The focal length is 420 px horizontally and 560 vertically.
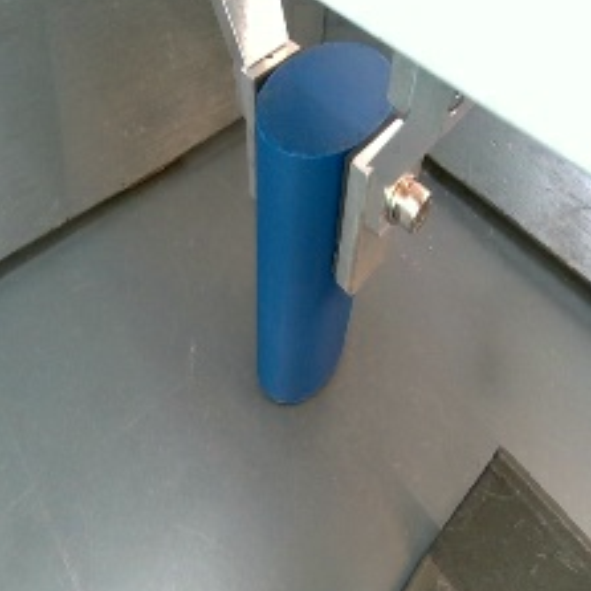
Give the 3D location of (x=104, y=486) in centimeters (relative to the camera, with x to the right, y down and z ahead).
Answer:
(-7.7, 5.8, 16.4)

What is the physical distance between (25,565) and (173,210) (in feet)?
0.486

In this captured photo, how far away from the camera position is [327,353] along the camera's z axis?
0.182m

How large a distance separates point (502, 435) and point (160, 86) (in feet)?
0.755

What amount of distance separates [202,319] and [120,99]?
109mm

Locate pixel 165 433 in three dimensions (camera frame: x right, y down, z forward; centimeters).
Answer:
(-5.6, 4.5, 17.7)

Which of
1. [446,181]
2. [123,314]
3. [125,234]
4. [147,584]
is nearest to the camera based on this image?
[147,584]

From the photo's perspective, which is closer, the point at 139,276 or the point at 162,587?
the point at 162,587

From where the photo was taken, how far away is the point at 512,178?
0.796ft

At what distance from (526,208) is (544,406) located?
0.088m

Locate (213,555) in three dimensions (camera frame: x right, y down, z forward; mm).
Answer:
(-31, 74, 155)

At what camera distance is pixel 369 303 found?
0.717 feet

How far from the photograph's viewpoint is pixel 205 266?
22.3cm

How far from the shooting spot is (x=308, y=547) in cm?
15.9

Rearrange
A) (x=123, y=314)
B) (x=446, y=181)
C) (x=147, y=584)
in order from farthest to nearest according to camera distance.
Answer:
(x=446, y=181) → (x=123, y=314) → (x=147, y=584)

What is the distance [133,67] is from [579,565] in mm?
265

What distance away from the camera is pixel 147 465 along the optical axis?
0.556 ft

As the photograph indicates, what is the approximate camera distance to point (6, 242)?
0.671 feet

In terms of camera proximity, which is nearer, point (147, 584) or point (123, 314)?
point (147, 584)

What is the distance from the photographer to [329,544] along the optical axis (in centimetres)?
16.0

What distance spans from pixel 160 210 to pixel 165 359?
0.254ft

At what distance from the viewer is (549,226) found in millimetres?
232

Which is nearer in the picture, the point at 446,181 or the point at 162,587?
the point at 162,587
